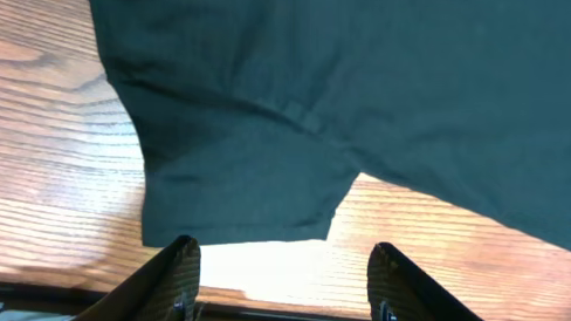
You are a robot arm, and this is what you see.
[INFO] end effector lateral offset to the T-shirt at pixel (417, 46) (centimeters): 9.4 right
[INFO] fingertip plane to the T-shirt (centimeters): 20.0
